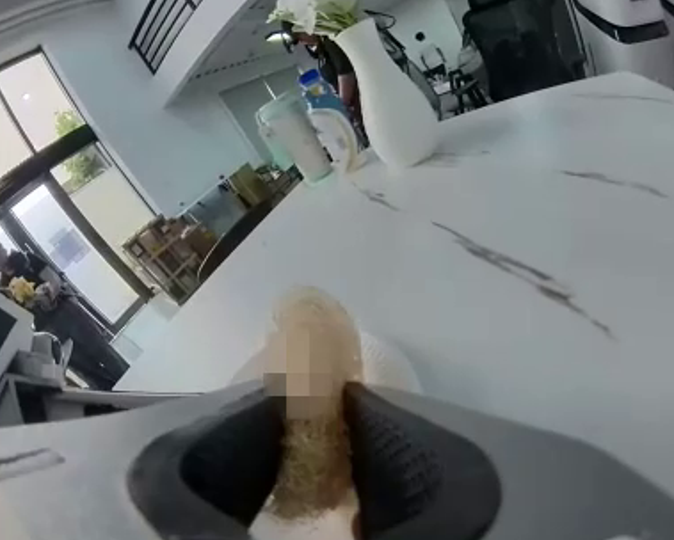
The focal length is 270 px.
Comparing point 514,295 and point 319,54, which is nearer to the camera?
point 514,295

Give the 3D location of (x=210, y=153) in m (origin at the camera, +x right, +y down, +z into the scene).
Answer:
(-2.126, -1.953, 3.991)

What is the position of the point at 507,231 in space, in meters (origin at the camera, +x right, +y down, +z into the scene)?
(0.127, -0.027, 0.181)

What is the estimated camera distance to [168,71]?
292.8cm

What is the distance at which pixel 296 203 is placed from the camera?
50.9 cm

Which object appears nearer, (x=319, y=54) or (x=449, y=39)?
(x=319, y=54)

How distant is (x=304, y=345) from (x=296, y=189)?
556 millimetres

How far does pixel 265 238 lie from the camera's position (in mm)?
436

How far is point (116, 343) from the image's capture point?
2.945m

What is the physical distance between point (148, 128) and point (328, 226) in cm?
455.0

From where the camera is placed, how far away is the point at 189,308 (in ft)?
1.244

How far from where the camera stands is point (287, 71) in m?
5.085

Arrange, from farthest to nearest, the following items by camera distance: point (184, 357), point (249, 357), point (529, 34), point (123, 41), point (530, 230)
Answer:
point (123, 41), point (529, 34), point (184, 357), point (249, 357), point (530, 230)

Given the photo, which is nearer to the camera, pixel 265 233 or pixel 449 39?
pixel 265 233

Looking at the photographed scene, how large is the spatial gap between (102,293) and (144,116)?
2755 millimetres

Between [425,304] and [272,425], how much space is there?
0.120 meters

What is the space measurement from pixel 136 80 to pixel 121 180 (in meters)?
1.632

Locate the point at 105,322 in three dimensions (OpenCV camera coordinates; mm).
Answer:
(-3210, 797, 3004)

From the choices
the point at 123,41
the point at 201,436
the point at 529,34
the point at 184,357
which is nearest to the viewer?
the point at 201,436

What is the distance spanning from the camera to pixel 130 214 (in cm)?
336.3

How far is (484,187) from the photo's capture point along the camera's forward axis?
0.772 feet

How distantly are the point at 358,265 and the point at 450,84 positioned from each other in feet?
8.148

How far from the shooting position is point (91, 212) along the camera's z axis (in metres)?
2.934
